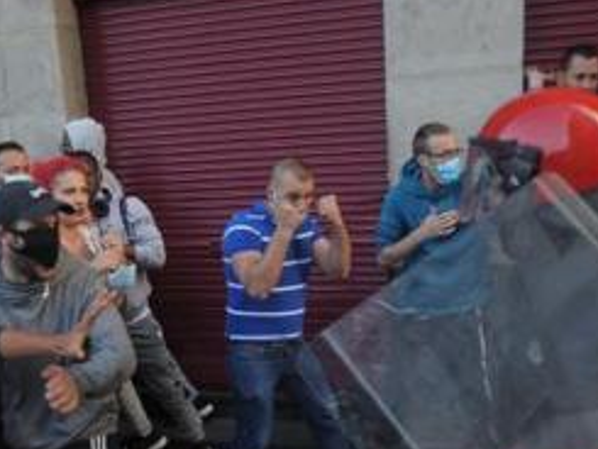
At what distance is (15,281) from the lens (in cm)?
272

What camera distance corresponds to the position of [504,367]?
1540mm

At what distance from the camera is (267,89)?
526 cm

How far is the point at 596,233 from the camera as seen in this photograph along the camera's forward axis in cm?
160

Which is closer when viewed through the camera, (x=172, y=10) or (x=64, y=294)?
(x=64, y=294)

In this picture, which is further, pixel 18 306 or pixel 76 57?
pixel 76 57

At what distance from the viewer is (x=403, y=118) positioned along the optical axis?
16.0 feet

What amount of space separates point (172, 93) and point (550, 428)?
4427 mm

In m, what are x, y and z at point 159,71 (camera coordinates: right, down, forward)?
(-1.03, -1.10, 5.39)

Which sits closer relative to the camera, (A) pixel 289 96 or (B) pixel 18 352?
(B) pixel 18 352

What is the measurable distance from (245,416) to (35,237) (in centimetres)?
161

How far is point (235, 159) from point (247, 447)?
2.32 meters

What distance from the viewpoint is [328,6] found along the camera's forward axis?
5047 millimetres

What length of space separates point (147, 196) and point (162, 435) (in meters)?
1.87

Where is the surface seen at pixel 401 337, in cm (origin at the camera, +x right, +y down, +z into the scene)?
(22, 25, 167)

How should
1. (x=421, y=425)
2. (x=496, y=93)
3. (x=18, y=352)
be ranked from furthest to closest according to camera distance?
(x=496, y=93)
(x=18, y=352)
(x=421, y=425)

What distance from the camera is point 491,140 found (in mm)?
2584

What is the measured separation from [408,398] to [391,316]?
20 cm

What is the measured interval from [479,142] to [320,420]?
6.11 feet

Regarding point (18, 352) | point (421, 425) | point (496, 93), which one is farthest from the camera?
point (496, 93)

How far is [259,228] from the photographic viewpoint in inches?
146

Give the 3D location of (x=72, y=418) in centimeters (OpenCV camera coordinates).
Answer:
(-87, 75, 271)

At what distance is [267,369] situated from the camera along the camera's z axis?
3.77m
